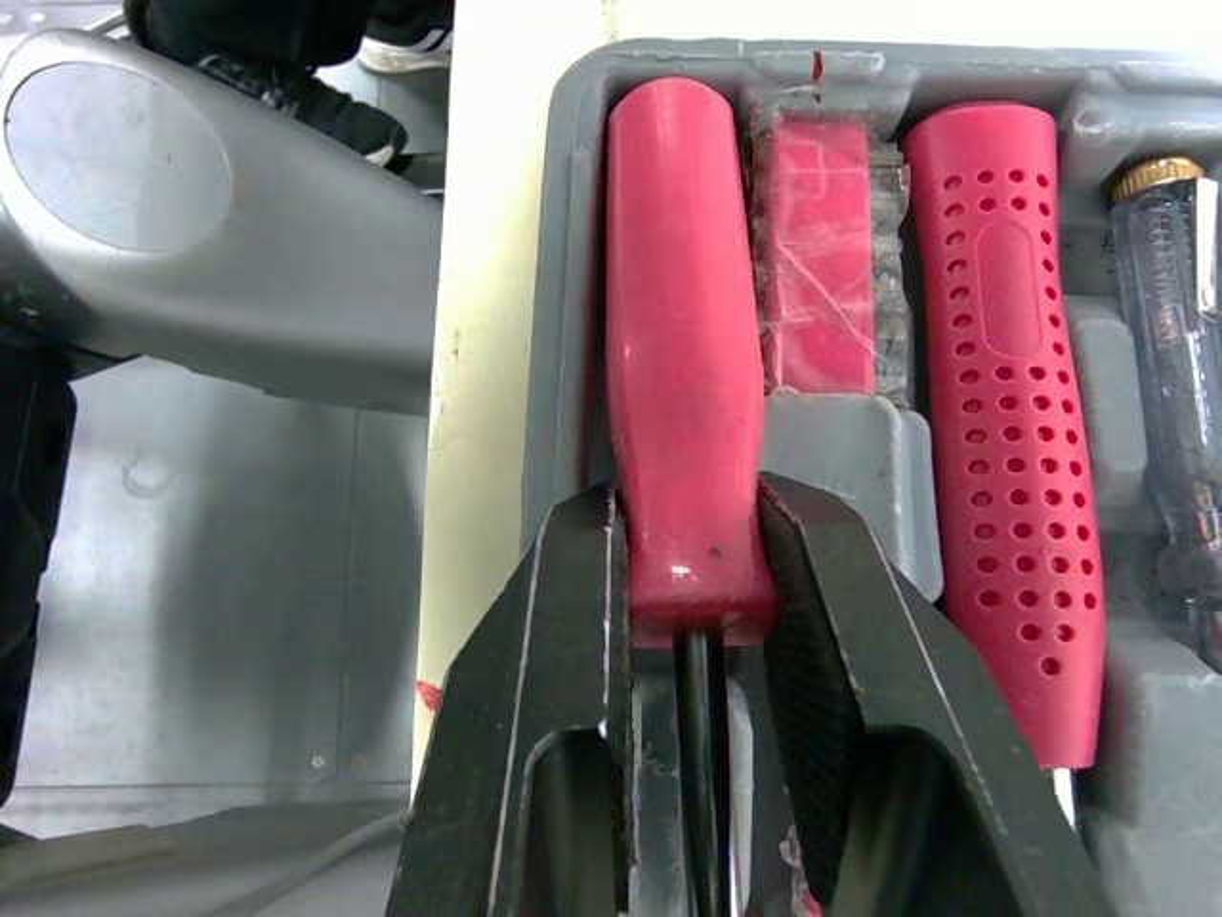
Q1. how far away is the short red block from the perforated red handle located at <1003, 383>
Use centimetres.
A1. roughly 3.6 cm

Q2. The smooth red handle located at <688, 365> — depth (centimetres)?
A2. 9.3 cm from the camera.

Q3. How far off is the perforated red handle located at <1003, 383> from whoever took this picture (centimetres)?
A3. That's 10.6 cm.

